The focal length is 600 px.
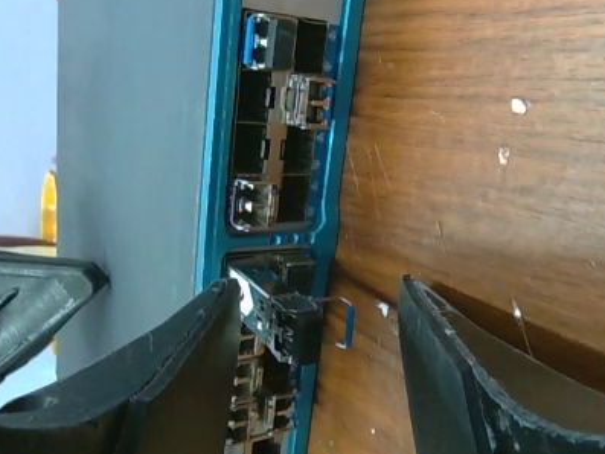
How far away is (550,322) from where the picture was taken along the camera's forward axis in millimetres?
114

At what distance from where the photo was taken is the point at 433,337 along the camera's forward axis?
0.11 m

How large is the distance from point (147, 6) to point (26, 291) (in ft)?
0.46

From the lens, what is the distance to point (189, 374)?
0.10 meters

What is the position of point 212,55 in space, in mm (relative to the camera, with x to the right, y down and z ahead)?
(-22, -43, 150)

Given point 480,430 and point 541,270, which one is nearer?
point 480,430

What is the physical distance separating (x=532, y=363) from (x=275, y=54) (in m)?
0.09

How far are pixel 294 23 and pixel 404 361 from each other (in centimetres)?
8.6

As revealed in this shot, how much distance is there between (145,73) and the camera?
0.21m

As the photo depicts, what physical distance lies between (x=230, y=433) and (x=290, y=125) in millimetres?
92

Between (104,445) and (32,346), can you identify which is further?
(32,346)

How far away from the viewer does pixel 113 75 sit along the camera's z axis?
0.25 metres

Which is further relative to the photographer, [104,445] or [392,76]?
[392,76]

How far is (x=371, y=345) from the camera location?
0.17 meters

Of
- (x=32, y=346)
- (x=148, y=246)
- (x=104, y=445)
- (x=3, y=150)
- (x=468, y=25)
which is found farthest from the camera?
(x=3, y=150)

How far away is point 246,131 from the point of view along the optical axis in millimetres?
159

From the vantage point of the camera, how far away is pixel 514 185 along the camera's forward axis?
12.1cm

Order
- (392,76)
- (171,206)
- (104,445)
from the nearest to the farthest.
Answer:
(104,445) < (392,76) < (171,206)

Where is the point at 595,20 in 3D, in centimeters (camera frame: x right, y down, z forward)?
(5.2, -3.7, 10.3)

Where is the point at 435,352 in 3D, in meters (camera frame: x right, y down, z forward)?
(0.024, 0.022, 0.106)

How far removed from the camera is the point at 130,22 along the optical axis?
8.74 inches

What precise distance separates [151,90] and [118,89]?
0.158 feet

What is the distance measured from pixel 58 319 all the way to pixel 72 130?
12.1cm
